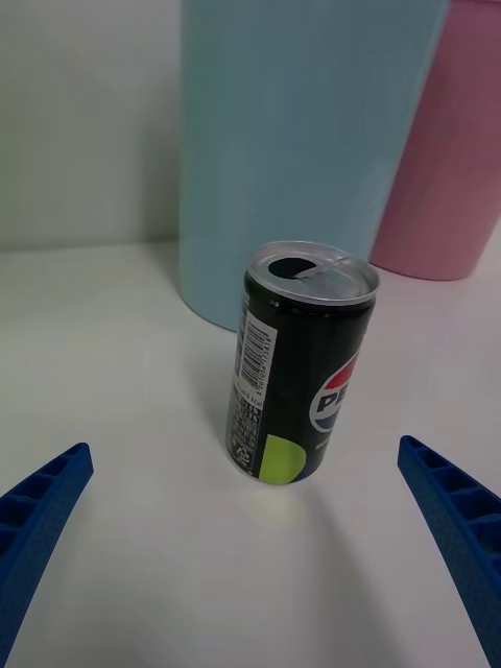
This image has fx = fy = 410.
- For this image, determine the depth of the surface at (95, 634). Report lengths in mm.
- Approximately 136 mm.
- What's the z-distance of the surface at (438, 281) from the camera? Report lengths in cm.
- Approximately 41.7 cm.
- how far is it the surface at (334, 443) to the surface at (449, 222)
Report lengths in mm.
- Approximately 267 mm.
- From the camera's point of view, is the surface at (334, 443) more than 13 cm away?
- Yes.
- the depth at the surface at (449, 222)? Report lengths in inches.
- Approximately 14.9 in.
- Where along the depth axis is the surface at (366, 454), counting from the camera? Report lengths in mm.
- Approximately 215 mm.
